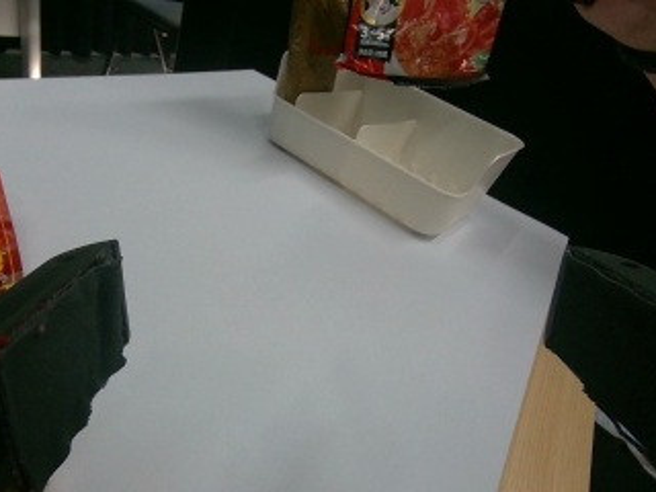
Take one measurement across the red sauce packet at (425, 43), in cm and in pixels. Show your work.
Physical size ≈ 12.9 cm
Edge pixels: (345, 43), (493, 43)
Size in the image = 493 - 345 = 148 px
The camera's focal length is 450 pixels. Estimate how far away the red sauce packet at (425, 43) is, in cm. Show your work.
Depth = focal length · physical size / size in the image = 450 · 12.9 / 148 = 39.2 cm
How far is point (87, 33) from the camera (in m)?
2.229
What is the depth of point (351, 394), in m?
0.239
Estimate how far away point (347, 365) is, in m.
0.254
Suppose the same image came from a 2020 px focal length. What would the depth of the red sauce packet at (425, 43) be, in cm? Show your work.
Depth = focal length · physical size / size in the image = 2020 · 12.9 / 148 = 176.1 cm
